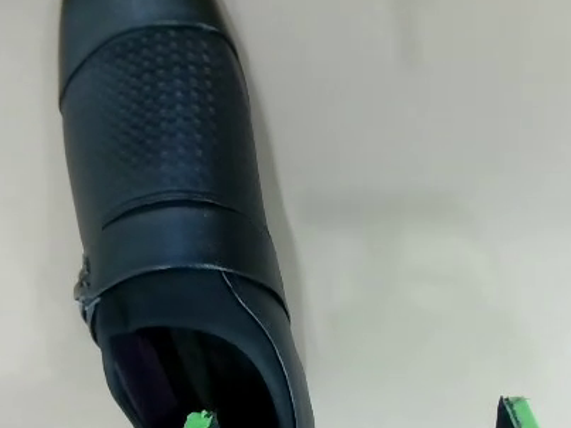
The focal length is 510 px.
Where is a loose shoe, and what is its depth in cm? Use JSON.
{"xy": [176, 230], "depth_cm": 15.9}
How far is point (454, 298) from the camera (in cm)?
26.3
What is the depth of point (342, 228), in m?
0.25
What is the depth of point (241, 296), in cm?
16.3
